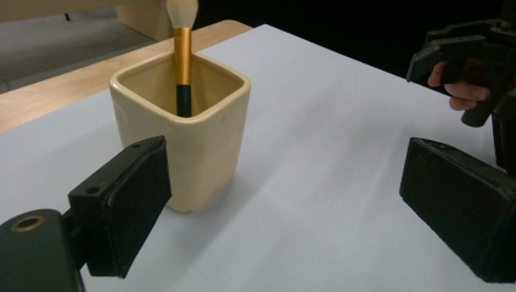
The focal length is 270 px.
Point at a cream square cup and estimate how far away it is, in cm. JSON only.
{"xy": [203, 136], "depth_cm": 17.7}
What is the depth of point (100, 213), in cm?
6.2
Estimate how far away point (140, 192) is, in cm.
7.7
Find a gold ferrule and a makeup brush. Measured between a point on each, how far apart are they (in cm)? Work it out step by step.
Gold ferrule: at (183, 32), depth: about 21.5 cm
Makeup brush: at (183, 13), depth: about 20.7 cm
Offset in the image plane: about 1.1 cm
Depth offset = 21.5 - 20.7 = 0.8 cm
Straight-line distance = sqrt(offset in the image plane^2 + depth offset^2) = sqrt(1.1^2 + 0.8^2) = 1.4 cm
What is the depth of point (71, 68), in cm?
151.8
